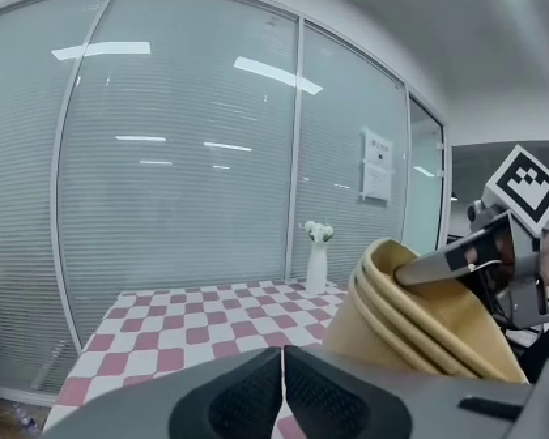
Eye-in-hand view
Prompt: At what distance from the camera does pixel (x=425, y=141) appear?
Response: 168.1 cm.

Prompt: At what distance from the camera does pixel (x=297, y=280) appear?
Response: 98.6 cm.

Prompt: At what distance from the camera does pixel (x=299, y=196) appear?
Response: 104.9 cm.

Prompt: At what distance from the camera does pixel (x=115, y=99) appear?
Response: 66.2 cm.

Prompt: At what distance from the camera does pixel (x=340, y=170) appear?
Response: 115.8 cm.

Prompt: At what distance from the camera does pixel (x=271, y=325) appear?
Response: 54.7 cm.

